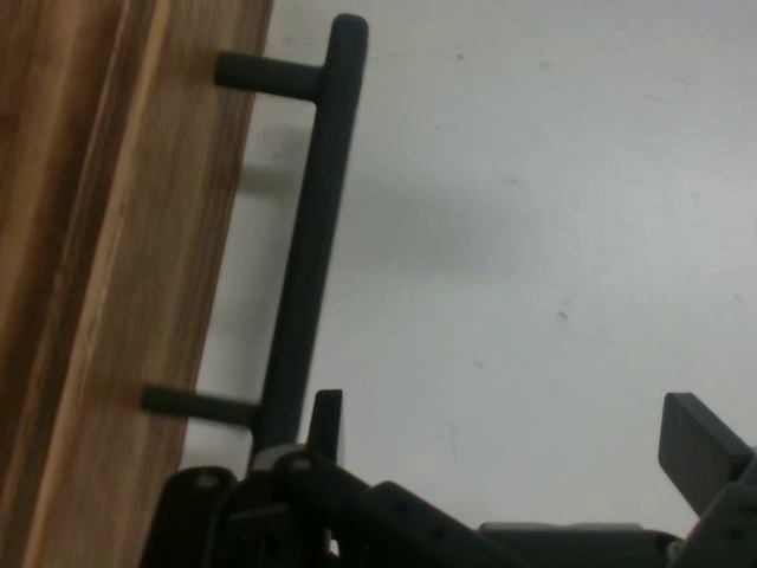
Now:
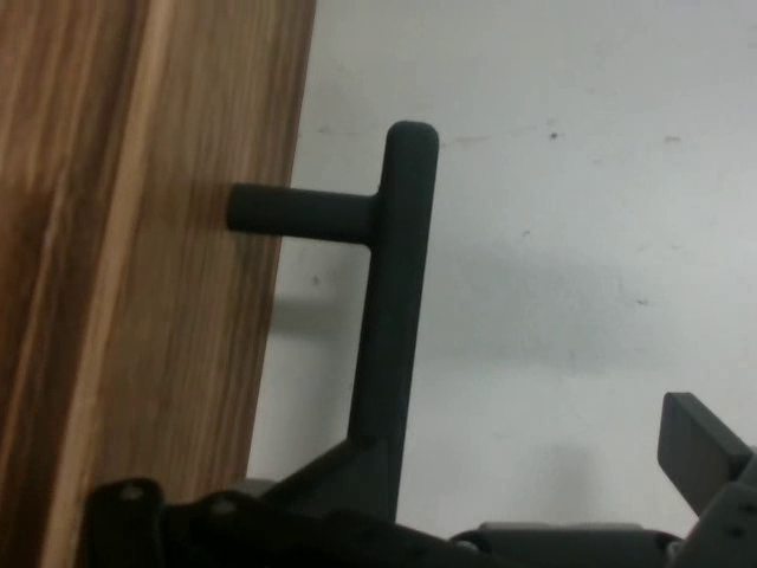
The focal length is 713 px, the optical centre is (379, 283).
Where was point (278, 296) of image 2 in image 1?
[246, 162]
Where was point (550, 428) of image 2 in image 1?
[443, 269]
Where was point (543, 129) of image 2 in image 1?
[452, 51]
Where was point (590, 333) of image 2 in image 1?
[477, 202]
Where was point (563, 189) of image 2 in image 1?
[465, 97]
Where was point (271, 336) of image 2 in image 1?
[238, 193]
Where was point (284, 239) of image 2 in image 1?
[250, 121]
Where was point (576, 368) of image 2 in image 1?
[465, 227]
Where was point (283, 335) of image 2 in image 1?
[246, 192]
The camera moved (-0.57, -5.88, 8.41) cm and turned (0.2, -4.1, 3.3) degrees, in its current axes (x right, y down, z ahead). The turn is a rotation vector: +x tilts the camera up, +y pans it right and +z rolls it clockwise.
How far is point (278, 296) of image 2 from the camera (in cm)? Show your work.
In image 1: (246, 162)
Lens distortion: small
Without the rotation = (246, 162) rotated by (-0.2, 4.1, -3.3) degrees = (292, 172)
Disparity in y = 172 - 296 = -124 px
Pixels from centre = 172 - 283 = -111 px
Depth = (focal length * move down - pixels from centre * move ahead) / disparity = (713 * (-5.88) - (-111) * 8.41) / (-124) = (-4192.44 - (-933.51)) / (-124) = -3258.93 / (-124) = 26.3 cm
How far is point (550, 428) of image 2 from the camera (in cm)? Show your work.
In image 1: (443, 269)
Lens distortion: small
Without the rotation = (443, 269) rotated by (-0.2, 4.1, -3.3) degrees = (494, 266)
Disparity in y = 266 - 428 = -162 px
Pixels from centre = 266 - 283 = -17 px
Depth = (focal length * move down - pixels from centre * move ahead) / disparity = (713 * (-5.88) - (-17) * 8.41) / (-162) = (-4192.44 - (-142.97)) / (-162) = -4049.47 / (-162) = 25.0 cm
